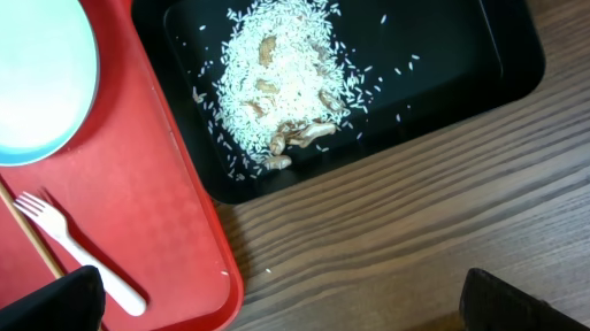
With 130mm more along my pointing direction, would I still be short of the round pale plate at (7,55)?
Yes.

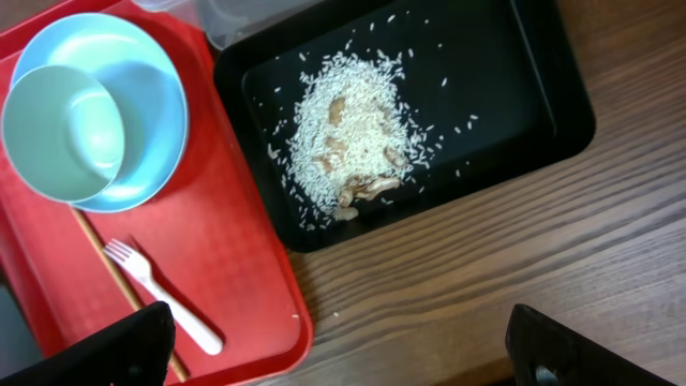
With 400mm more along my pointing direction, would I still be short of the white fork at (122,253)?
No.

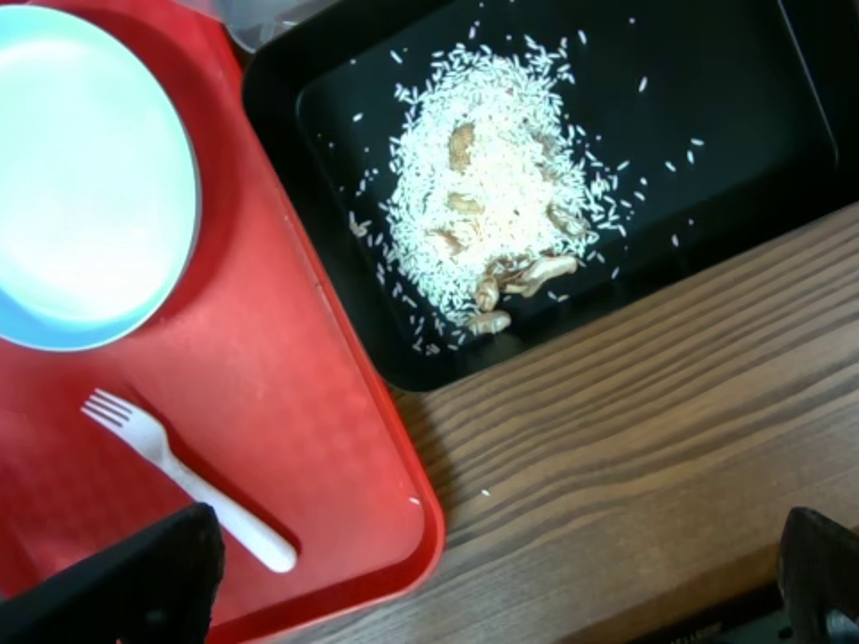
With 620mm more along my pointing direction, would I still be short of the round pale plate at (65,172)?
No.

